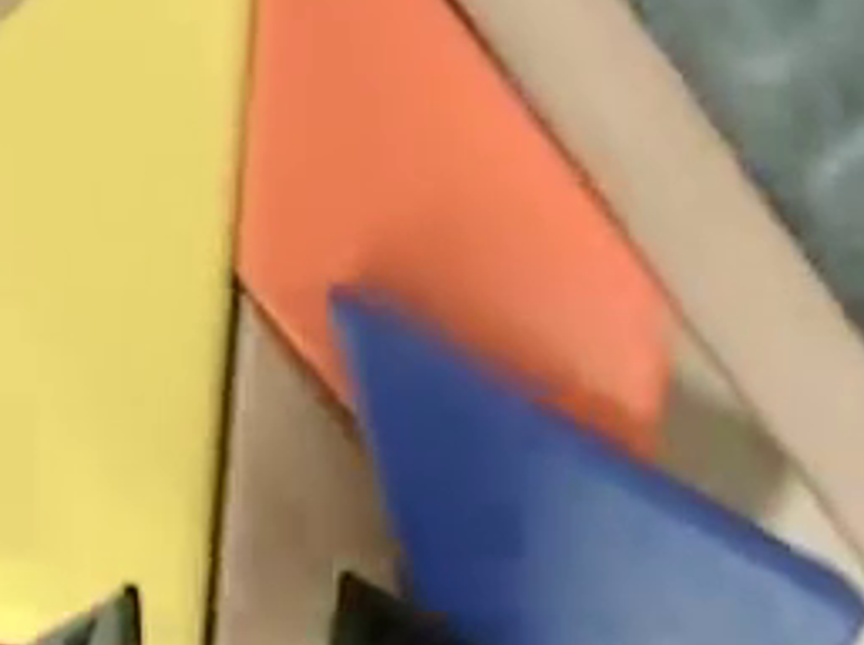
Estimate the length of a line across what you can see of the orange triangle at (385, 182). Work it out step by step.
True size ≈ 2.4 cm
Opposite edges: (249, 288), (513, 85)
Size in the image = √((513 − 249)² + (288 − 85)²) = 333 px
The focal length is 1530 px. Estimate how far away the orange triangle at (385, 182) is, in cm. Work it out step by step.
Distance from the camera = focal length × true size ÷ size in the image = 1530 × 2.4 ÷ 333 = 11.0 cm
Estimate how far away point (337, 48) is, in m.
0.109
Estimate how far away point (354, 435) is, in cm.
11.8
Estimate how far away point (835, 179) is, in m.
0.122
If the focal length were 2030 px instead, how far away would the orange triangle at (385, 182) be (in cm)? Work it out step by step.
Distance from the camera = focal length × true size ÷ size in the image = 2030 × 2.4 ÷ 333 = 14.6 cm
